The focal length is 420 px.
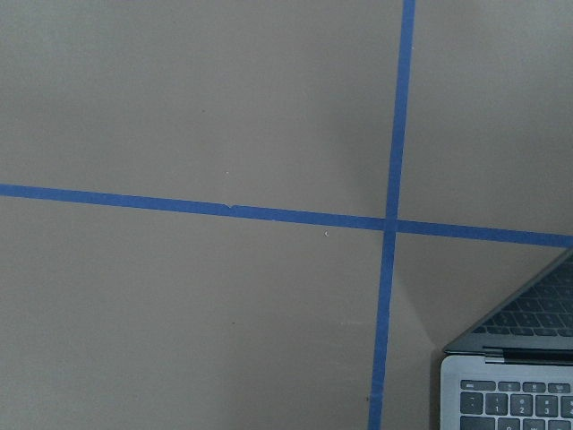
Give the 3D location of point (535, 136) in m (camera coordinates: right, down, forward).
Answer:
(0.203, -0.065, 0.338)

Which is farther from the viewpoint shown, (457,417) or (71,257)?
(71,257)

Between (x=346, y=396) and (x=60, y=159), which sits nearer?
(x=346, y=396)

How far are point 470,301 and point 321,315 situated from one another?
4.73 inches

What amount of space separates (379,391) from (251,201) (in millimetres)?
187

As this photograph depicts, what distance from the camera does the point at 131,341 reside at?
1.143 ft

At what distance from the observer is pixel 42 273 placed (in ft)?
1.164

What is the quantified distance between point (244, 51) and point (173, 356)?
0.864 ft

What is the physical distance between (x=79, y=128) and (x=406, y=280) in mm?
306

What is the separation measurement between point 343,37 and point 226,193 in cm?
16.5

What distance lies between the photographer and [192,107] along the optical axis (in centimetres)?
35.4

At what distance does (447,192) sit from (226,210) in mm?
183

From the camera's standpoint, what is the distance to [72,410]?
13.72 inches

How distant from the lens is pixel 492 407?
32.0 centimetres

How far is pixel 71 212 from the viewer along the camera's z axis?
35.6cm

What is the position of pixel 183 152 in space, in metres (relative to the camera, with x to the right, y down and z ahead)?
(-0.088, -0.054, 0.353)

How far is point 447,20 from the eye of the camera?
0.346 meters

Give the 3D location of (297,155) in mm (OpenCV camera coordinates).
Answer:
(9, -51, 348)

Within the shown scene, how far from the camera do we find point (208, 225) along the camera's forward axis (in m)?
0.349

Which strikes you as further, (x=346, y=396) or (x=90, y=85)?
(x=90, y=85)

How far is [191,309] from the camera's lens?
0.347m
